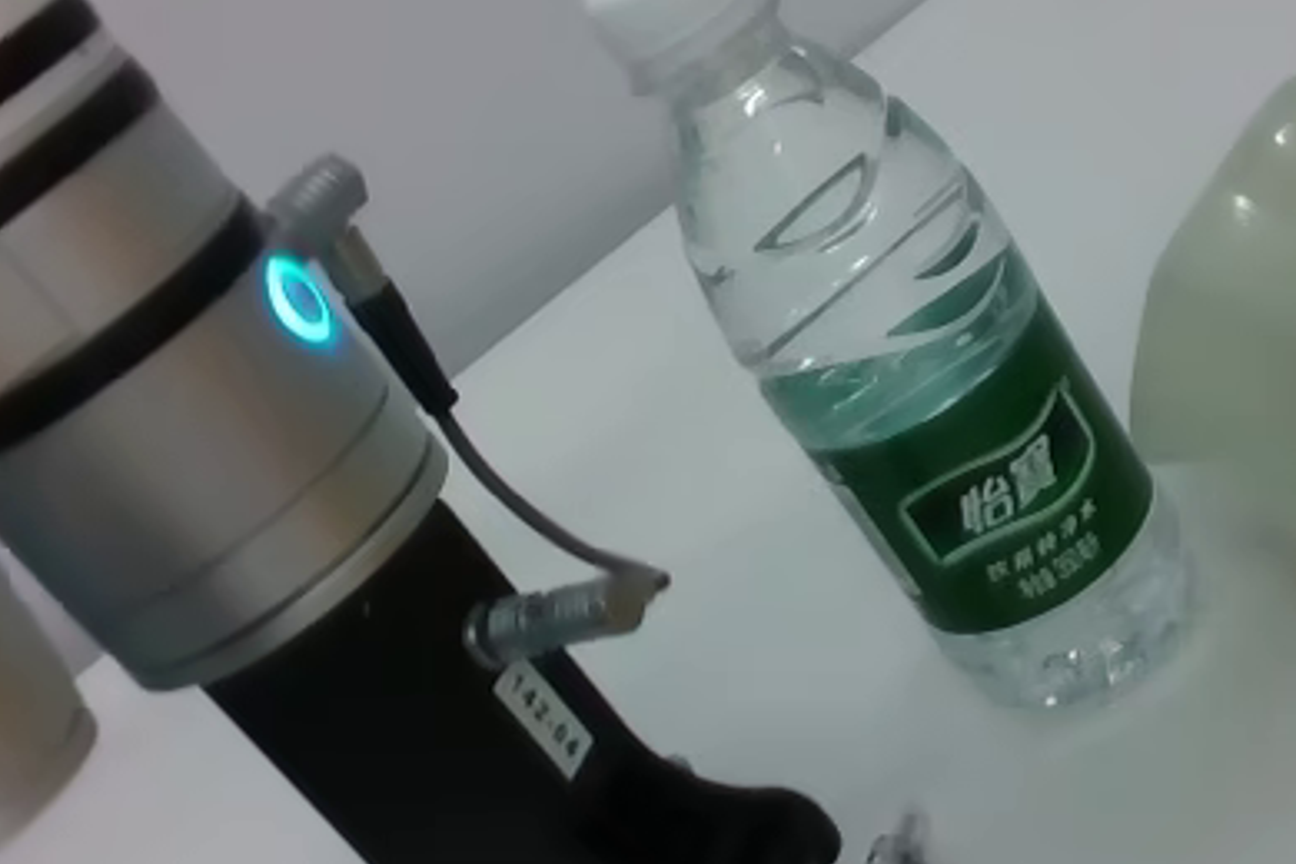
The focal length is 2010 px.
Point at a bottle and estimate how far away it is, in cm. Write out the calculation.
Position in the image: (915, 400)
Opposite edges: (758, 390), (1009, 233)
Size in the image = √((1009 - 758)² + (390 - 233)²) = 296 px
True size ≈ 5.8 cm
Depth = focal length · true size / size in the image = 2010 · 5.8 / 296 = 39.4 cm
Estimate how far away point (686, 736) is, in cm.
51.1
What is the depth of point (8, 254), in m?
0.255
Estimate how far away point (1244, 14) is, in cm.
66.5
